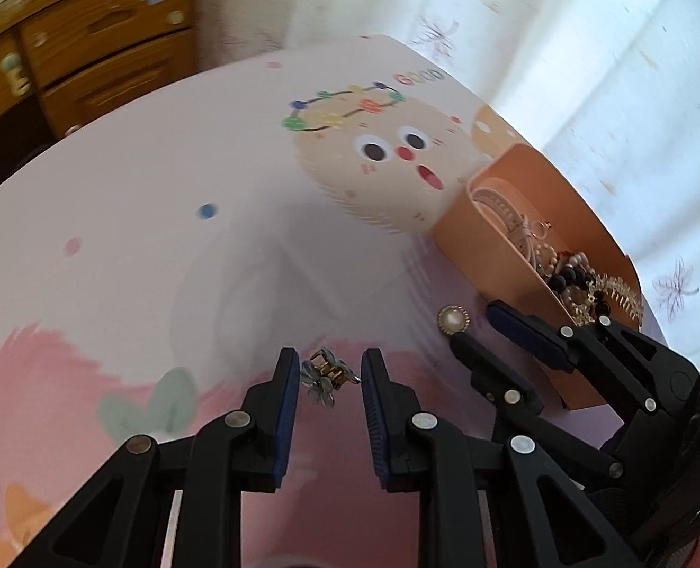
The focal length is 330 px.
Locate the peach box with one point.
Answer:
(511, 236)

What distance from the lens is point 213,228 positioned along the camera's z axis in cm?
17.2

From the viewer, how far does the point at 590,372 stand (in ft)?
0.410

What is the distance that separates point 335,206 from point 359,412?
0.122 meters

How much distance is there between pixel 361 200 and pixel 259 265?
0.080m

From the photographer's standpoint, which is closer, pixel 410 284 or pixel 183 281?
pixel 183 281

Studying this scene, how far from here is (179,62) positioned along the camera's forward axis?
0.494 meters

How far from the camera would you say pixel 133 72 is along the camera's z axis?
0.430m

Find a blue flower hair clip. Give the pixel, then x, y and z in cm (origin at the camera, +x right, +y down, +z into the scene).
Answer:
(324, 377), at (-0.9, 3.6, 12.2)

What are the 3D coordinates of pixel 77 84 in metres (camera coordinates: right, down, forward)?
(-0.490, -0.367, 0.349)

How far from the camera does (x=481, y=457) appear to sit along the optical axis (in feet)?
0.224

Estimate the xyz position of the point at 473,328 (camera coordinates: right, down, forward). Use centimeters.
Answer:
(7.7, 2.8, 19.2)

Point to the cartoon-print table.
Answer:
[141, 215]

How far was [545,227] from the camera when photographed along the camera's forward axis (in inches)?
9.65

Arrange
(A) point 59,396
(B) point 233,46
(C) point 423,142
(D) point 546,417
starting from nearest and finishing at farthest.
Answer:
(A) point 59,396 < (D) point 546,417 < (C) point 423,142 < (B) point 233,46

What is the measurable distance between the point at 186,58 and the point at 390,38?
452mm

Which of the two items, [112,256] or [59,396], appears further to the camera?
[112,256]

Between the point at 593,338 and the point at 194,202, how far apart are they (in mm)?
235

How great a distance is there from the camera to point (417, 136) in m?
0.253

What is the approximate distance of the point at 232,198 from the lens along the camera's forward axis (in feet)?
0.601

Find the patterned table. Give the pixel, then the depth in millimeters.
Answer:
(126,194), 165 millimeters
